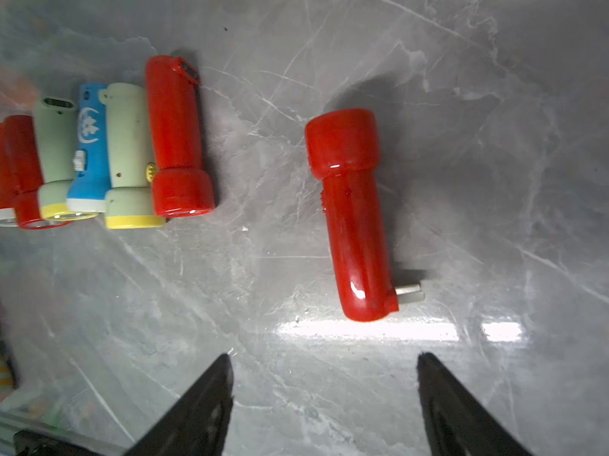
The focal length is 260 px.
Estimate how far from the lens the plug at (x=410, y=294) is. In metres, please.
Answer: 0.173
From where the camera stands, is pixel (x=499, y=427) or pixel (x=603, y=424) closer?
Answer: pixel (x=499, y=427)
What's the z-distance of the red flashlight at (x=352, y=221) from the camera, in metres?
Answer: 0.152
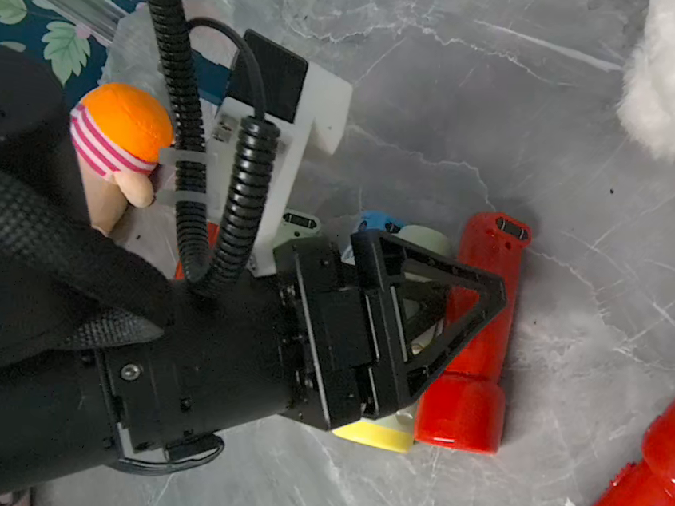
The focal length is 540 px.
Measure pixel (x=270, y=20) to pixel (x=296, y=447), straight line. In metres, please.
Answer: 0.394
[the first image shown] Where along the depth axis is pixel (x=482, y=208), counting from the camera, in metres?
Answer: 0.152
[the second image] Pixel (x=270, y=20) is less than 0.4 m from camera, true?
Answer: No.
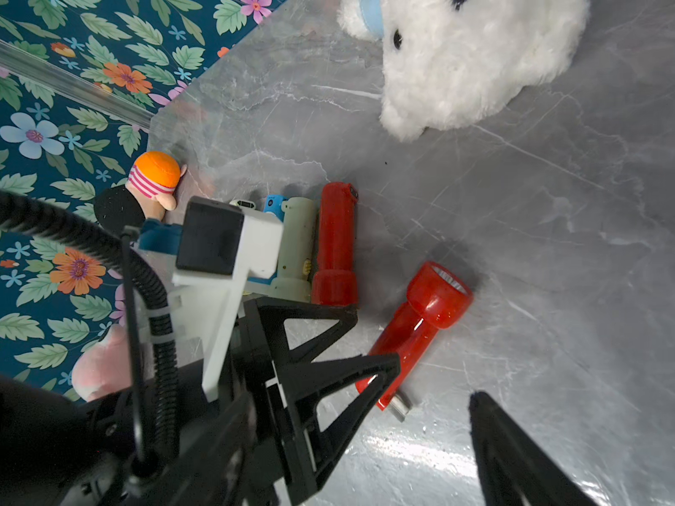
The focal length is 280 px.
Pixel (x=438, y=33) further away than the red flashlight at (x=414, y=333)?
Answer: No.
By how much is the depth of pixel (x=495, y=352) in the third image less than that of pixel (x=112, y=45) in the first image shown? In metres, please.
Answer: 0.066
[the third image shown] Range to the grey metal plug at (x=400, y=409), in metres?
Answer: 0.248
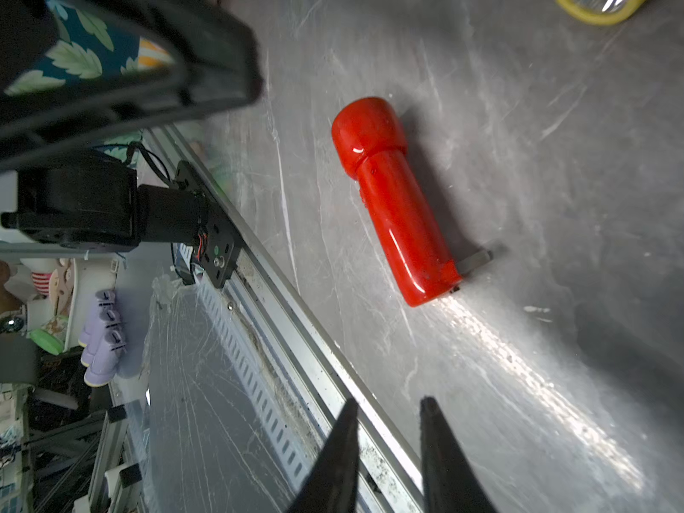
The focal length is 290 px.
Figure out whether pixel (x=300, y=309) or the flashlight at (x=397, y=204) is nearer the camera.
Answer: flashlight at (x=397, y=204)
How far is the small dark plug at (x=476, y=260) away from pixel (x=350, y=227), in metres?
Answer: 0.102
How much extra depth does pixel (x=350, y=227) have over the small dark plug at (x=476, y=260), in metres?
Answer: 0.069
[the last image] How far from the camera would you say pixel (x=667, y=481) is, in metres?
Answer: 0.106
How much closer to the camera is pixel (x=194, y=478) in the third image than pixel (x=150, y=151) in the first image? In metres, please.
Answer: 0.181
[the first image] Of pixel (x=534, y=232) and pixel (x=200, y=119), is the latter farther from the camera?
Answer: Yes.
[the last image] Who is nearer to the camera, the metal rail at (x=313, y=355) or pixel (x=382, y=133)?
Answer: pixel (x=382, y=133)
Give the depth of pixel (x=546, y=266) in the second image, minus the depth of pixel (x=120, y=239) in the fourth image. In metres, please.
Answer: -0.047
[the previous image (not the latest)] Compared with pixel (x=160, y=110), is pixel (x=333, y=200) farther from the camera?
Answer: No.
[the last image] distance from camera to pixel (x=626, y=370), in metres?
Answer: 0.114
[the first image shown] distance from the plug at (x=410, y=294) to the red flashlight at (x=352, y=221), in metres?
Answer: 0.067
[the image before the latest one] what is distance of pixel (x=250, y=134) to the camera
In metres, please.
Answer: 0.465
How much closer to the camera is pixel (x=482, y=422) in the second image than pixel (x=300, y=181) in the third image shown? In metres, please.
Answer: 0.127
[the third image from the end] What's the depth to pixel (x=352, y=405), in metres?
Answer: 0.196
